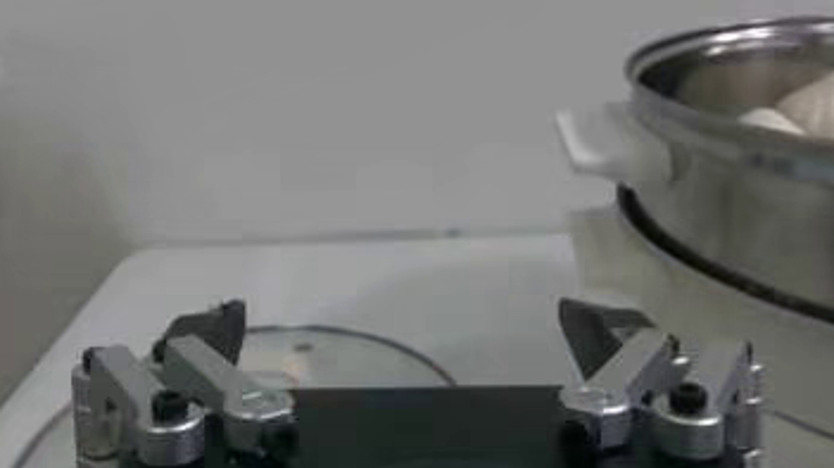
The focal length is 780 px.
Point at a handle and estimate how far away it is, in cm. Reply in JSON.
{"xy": [611, 146], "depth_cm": 37.4}
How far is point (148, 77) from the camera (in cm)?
72.8
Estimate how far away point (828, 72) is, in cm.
49.2
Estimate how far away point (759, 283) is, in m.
0.32
